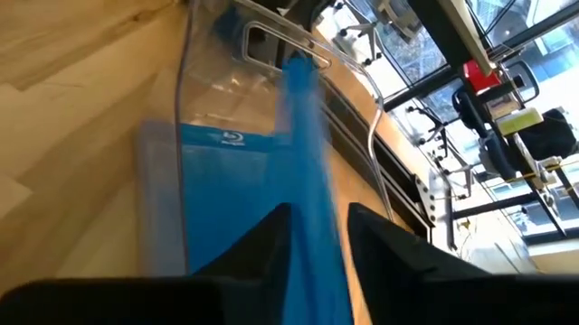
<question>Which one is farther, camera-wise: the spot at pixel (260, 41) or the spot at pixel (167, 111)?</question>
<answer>The spot at pixel (260, 41)</answer>
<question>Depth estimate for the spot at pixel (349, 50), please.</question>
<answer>269.8 centimeters</answer>
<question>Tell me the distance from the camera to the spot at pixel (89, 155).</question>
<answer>17.5 centimeters</answer>
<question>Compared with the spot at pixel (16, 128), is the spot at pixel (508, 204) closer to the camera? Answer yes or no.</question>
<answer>No</answer>
